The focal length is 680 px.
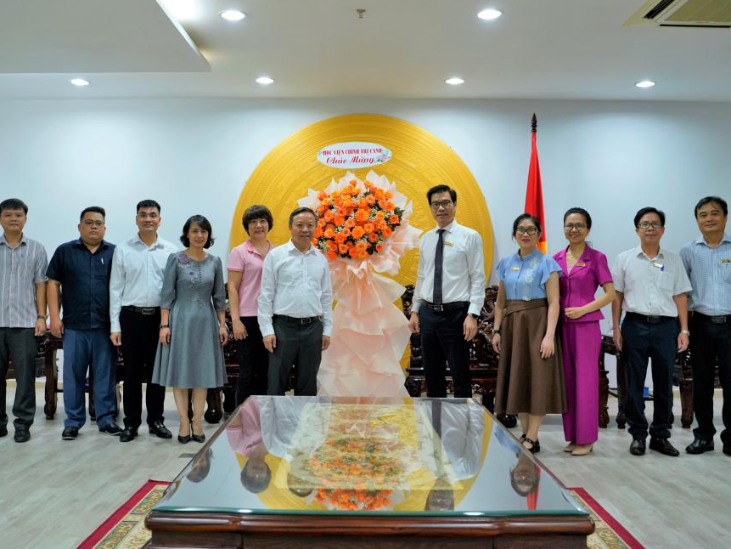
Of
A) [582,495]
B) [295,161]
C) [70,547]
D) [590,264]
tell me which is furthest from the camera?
[295,161]

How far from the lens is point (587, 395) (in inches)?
160

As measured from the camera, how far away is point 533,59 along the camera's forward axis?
526cm

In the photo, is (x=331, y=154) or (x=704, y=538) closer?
(x=704, y=538)

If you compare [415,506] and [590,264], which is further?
[590,264]

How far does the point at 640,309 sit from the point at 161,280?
3.04m

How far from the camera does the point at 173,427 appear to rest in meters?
4.96

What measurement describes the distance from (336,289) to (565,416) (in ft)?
5.45

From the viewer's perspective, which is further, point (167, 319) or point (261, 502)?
point (167, 319)

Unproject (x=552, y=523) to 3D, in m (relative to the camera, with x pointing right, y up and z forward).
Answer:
(0.41, -0.55, 1.50)

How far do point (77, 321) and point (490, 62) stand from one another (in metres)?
3.60

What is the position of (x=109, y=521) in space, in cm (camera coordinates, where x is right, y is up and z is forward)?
(-111, -107, 295)

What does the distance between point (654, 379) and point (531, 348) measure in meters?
0.89

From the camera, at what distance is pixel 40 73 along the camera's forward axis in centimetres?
541

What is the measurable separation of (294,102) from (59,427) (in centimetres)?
352

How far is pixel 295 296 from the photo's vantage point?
4067mm

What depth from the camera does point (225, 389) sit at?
5195 mm

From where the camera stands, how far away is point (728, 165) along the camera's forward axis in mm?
6518

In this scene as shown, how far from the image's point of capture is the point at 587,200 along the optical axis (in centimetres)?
647

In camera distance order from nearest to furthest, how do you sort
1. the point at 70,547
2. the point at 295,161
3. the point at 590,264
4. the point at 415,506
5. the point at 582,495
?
1. the point at 415,506
2. the point at 70,547
3. the point at 582,495
4. the point at 590,264
5. the point at 295,161

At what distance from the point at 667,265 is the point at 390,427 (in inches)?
101

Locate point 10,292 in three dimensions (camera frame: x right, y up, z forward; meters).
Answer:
(-2.29, -0.12, 4.37)

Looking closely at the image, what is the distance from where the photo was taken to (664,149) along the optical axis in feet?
21.3
